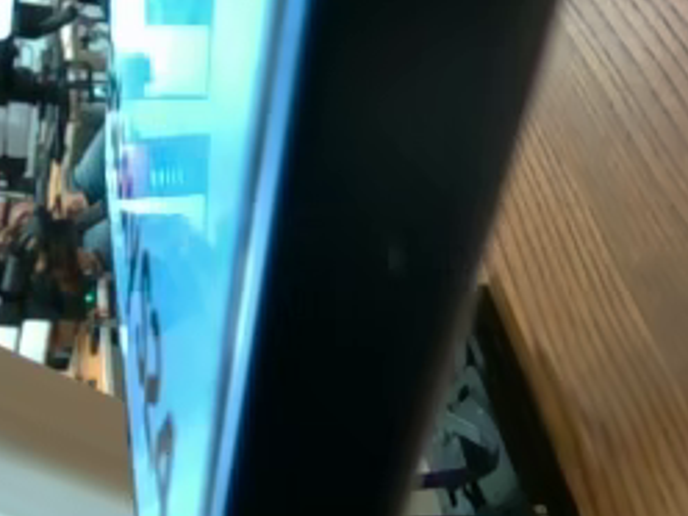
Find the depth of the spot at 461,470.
about 44.2 centimetres

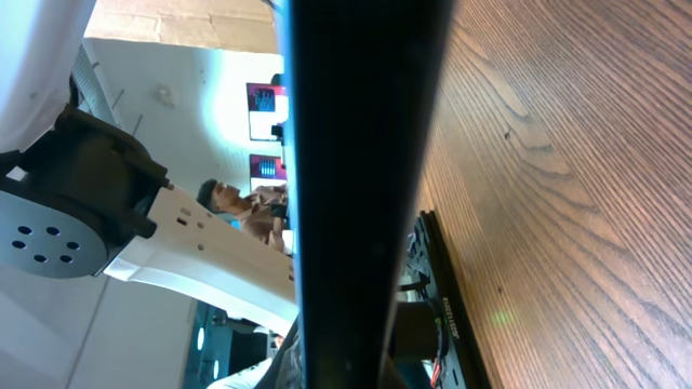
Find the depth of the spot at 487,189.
about 35.6 centimetres

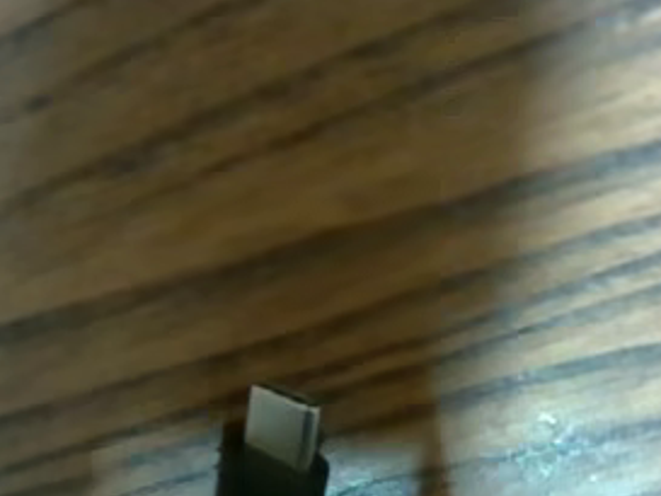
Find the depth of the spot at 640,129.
about 8.2 centimetres

